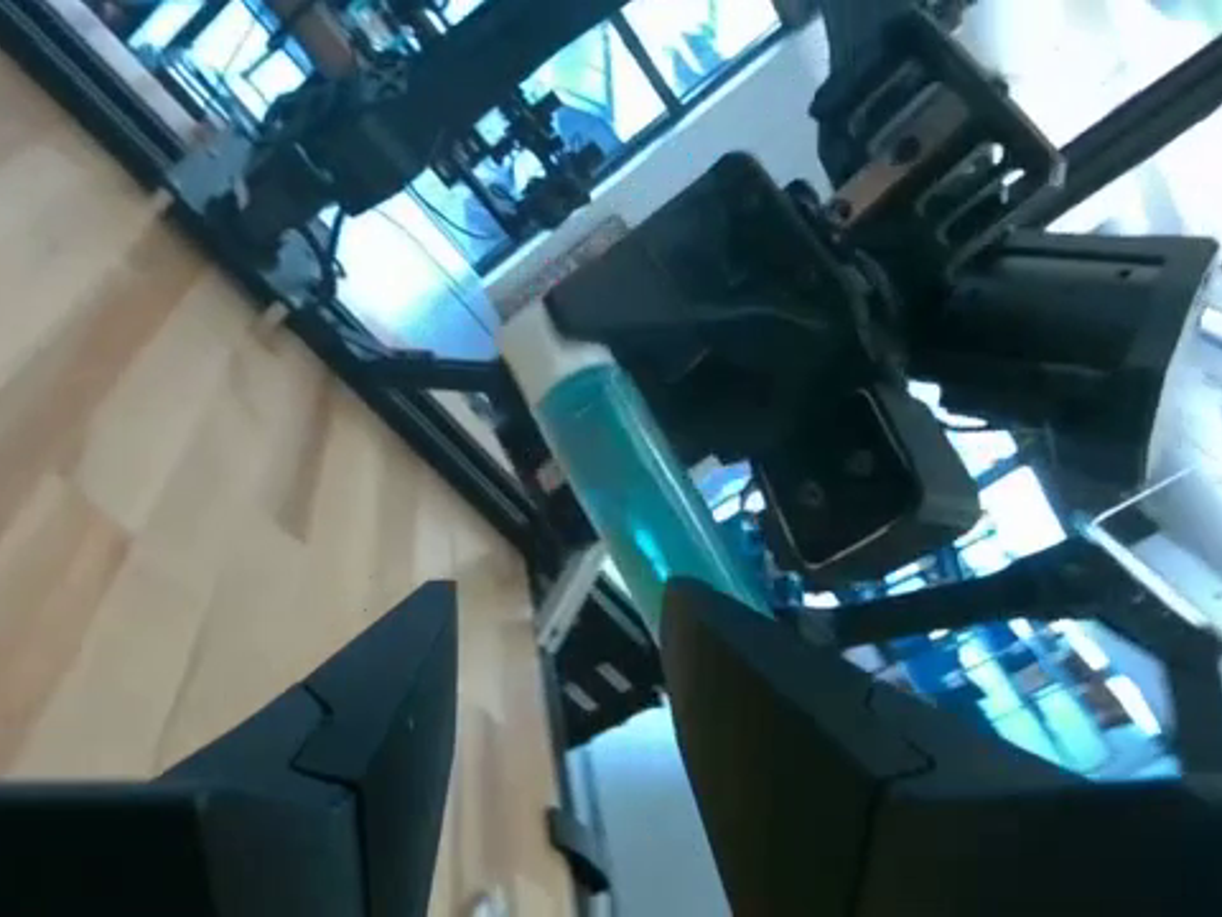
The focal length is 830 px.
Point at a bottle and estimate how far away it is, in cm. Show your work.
Position in the image: (637, 497)
Opposite edges: (579, 503), (669, 445)
Size in the image = √((669 − 579)² + (503 − 445)²) = 107 px
True size ≈ 2.3 cm
Depth = focal length × true size / size in the image = 830 × 2.3 / 107 = 17.8 cm
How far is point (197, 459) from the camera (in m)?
0.432
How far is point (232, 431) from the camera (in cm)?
47.5
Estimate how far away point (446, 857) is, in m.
0.404
